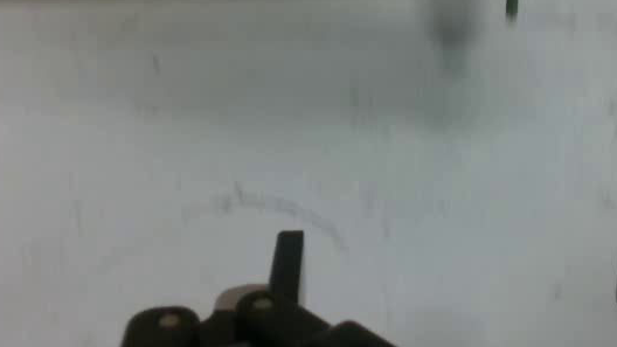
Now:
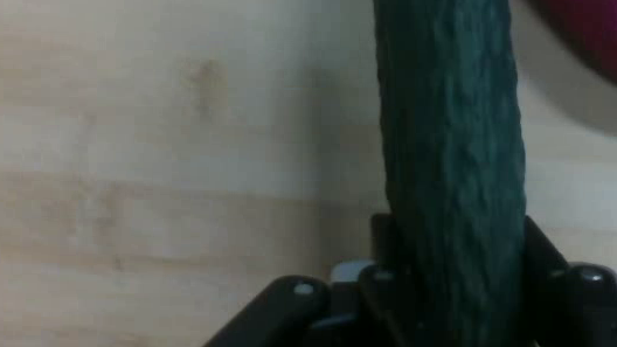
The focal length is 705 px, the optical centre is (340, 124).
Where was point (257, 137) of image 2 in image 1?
out of view
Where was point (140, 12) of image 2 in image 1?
out of view
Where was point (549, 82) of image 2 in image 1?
out of view
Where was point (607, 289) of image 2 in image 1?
on the gripper
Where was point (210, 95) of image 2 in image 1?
out of view
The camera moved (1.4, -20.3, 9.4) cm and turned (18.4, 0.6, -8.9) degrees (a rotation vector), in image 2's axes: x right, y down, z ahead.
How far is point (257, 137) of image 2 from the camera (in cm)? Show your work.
In image 1: out of view, so can't triangulate
Depth by eye ≈ 24.7 cm
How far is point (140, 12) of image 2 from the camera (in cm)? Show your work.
In image 1: out of view, so can't triangulate
Depth by eye ≈ 25.9 cm
